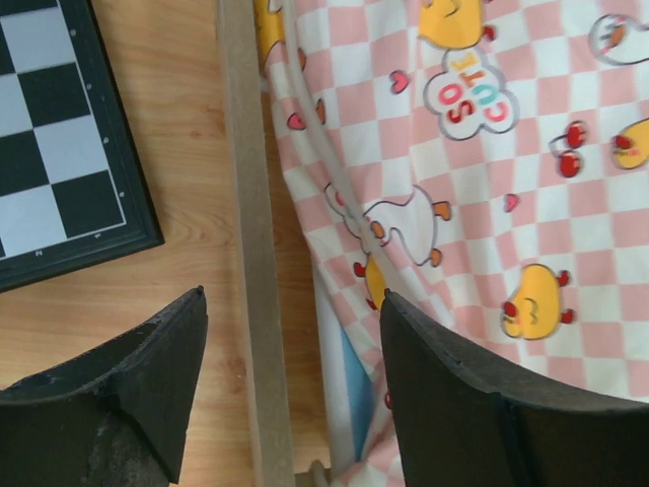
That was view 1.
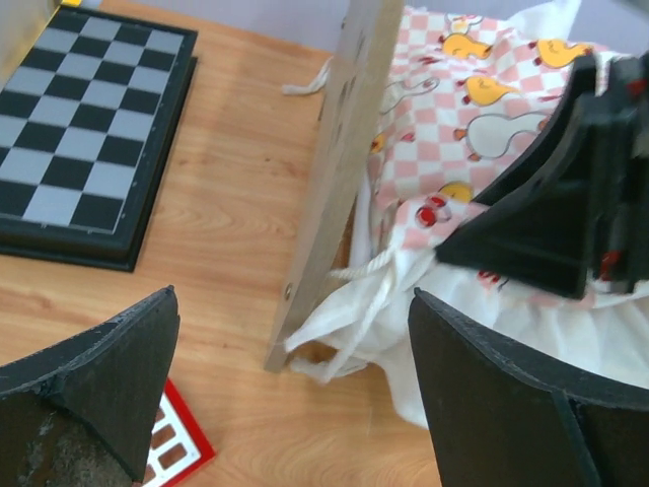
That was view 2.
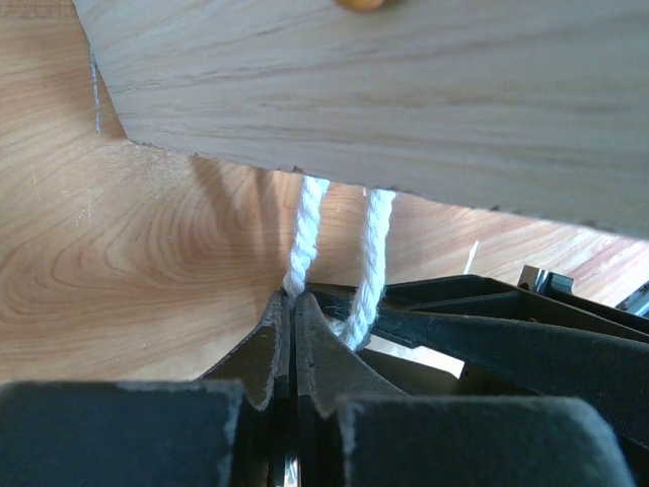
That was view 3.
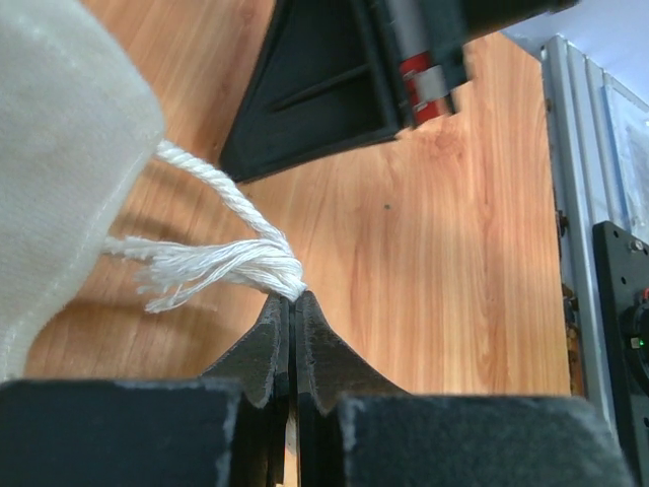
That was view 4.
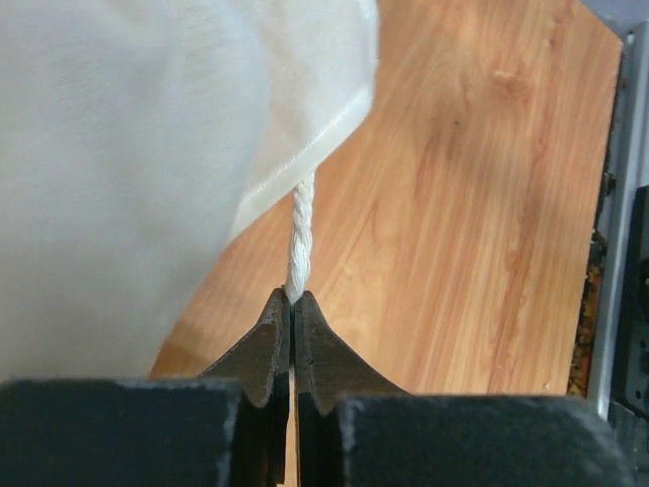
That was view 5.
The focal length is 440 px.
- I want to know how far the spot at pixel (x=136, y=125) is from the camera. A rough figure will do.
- The spot at pixel (x=136, y=125) sits about 8 in away.
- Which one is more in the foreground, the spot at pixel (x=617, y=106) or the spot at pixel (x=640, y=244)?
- The spot at pixel (x=640, y=244) is nearer.
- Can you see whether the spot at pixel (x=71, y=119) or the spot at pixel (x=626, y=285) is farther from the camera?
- The spot at pixel (x=626, y=285) is the farther one.
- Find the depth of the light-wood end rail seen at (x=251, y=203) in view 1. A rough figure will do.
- Approximately 7 in.
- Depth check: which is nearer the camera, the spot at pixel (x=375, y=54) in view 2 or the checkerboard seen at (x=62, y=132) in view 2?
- The spot at pixel (x=375, y=54) in view 2 is closer.
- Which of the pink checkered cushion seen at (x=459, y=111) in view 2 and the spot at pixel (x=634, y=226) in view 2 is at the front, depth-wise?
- The spot at pixel (x=634, y=226) in view 2 is nearer.
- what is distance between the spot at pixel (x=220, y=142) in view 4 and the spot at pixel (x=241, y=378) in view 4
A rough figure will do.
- Estimated: 6 in.
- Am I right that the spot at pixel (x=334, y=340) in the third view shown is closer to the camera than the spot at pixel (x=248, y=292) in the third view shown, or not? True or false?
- True
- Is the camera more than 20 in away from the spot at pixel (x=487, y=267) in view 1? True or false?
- False
